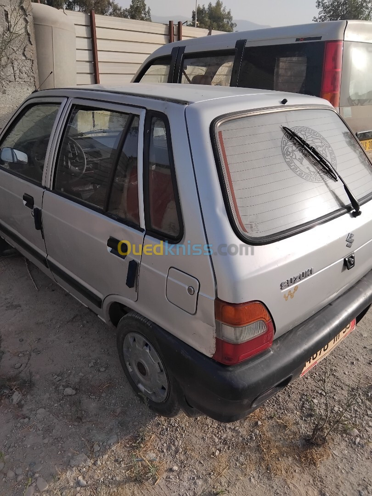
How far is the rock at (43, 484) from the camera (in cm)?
187.8
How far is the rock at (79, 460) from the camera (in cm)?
200.0
